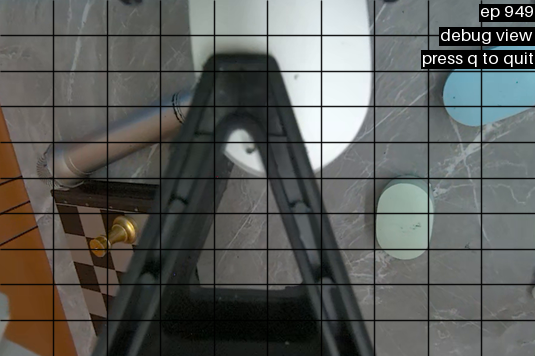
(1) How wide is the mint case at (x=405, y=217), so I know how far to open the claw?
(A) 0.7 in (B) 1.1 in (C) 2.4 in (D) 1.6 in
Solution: (D)
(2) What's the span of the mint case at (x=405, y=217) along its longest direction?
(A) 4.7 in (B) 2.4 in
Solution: (B)
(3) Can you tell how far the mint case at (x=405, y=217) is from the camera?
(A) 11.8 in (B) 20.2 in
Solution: (A)
